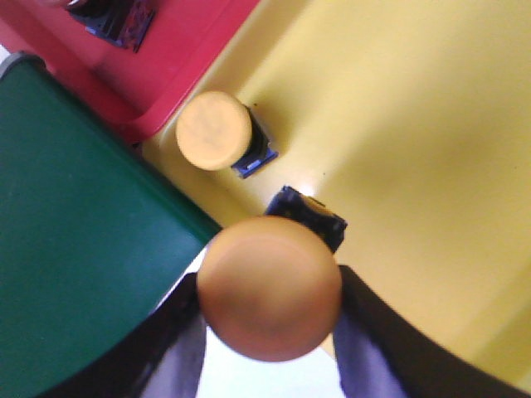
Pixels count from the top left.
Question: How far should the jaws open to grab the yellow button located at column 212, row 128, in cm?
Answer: approximately 3.8 cm

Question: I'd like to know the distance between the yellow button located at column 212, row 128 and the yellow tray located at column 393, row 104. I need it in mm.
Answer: approximately 120 mm

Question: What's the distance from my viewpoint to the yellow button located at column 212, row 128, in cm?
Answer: approximately 19.8 cm

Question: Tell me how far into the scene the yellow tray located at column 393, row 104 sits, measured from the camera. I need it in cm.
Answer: approximately 25.2 cm

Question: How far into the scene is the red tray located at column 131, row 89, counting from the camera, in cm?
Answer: approximately 28.7 cm

